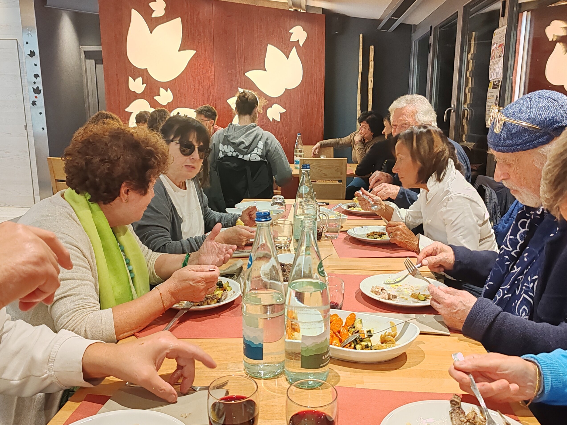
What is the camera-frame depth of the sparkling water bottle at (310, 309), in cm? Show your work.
Opposite edges: (307, 216), (307, 379)
Physical span parallel to the image plane: about 30.5 cm
Apparent span = 379 - 216 = 163 px
Focal length: about 500 px
Depth = focal length * physical span / apparent span = 500 * 30.5 / 163 = 93.6 cm
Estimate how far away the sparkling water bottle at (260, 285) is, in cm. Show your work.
Opposite edges: (263, 211), (262, 378)
Physical span parallel to the image plane: about 32.2 cm
Apparent span = sqrt((263 - 262)^2 + (378 - 211)^2) = 167 px
Depth = focal length * physical span / apparent span = 500 * 32.2 / 167 = 96.4 cm
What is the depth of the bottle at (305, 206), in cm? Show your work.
Opposite edges: (308, 163), (295, 248)
Physical span parallel to the image plane: about 31.1 cm
Apparent span = sqrt((308 - 295)^2 + (248 - 163)^2) = 86 px
Depth = focal length * physical span / apparent span = 500 * 31.1 / 86 = 180.8 cm
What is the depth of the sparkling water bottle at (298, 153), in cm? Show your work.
Opposite edges: (298, 132), (298, 169)
Physical span parallel to the image plane: about 33.3 cm
Apparent span = 169 - 132 = 37 px
Depth = focal length * physical span / apparent span = 500 * 33.3 / 37 = 450.0 cm
